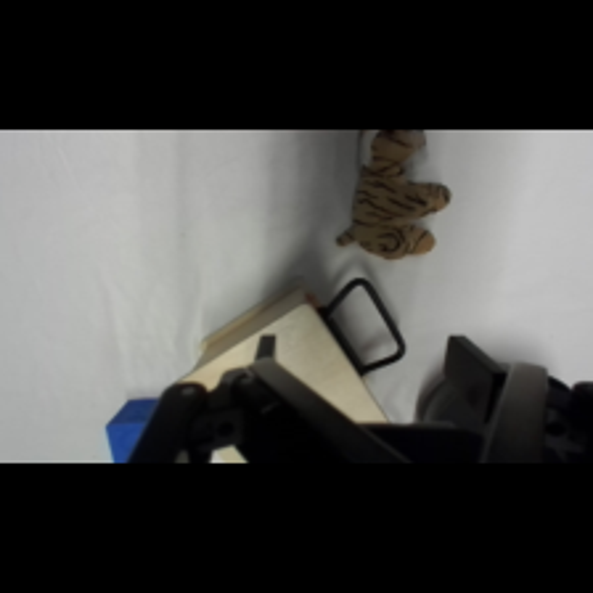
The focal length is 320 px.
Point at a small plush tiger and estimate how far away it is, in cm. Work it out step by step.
Position in the image: (387, 207)
Opposite edges: (361, 181), (441, 210)
Size in the image = √((441 − 361)² + (210 − 181)²) = 85 px
Real size ≈ 8.5 cm
Distance from the camera = focal length × real size ÷ size in the image = 320 × 8.5 ÷ 85 = 32.0 cm
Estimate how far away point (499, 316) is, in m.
0.39
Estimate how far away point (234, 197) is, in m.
0.36
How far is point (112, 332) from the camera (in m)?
0.40
